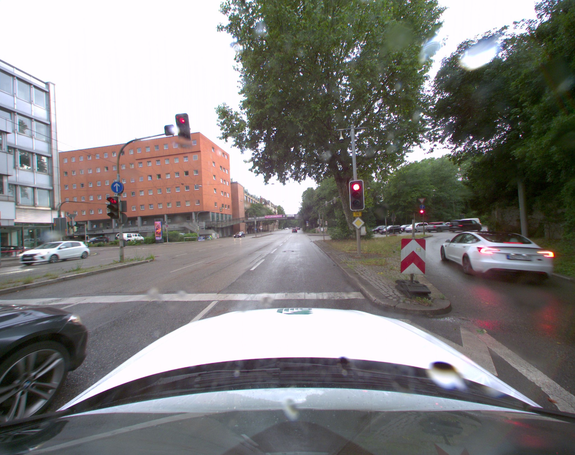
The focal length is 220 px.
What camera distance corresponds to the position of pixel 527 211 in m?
15.2

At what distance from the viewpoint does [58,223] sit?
19.0 metres

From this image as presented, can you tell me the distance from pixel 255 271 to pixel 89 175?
80.4 meters

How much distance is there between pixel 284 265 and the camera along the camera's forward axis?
29.5 ft

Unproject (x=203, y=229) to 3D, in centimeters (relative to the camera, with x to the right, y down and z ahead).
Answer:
(-2293, 83, 5633)

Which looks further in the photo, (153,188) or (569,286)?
(153,188)

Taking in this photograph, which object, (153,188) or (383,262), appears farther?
(153,188)

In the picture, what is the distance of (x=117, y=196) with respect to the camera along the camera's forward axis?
60639 mm

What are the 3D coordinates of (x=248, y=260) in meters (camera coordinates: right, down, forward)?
(-2.11, 1.68, 10.64)

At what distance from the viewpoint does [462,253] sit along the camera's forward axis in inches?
300

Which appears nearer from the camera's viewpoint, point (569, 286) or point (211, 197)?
point (569, 286)

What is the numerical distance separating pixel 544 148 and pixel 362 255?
657cm

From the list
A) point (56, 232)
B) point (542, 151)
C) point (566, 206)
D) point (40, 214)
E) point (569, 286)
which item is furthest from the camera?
point (40, 214)

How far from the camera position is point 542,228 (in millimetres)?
15427

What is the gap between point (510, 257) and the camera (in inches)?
236

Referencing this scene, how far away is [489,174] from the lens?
15.9 metres

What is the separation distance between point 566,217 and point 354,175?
384 inches

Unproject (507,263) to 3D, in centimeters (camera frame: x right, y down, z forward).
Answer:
(605, 102, 601)

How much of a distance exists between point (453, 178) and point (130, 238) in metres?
77.4

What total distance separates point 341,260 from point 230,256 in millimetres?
7141

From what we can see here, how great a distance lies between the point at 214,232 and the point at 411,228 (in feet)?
147

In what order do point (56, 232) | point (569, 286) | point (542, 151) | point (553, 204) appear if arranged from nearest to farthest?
point (569, 286)
point (542, 151)
point (553, 204)
point (56, 232)

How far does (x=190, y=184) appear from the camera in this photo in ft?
187
